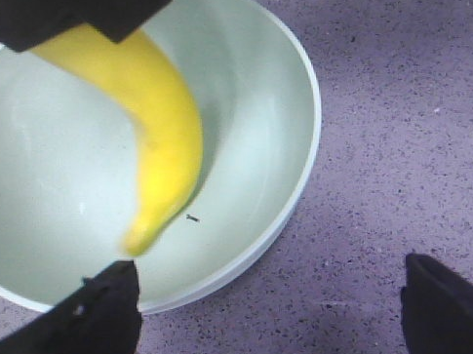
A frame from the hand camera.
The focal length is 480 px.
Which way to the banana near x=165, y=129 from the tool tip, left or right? left
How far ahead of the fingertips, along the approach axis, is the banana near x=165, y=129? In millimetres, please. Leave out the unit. 159
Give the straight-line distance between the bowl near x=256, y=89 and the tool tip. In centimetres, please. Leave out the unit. 20.5
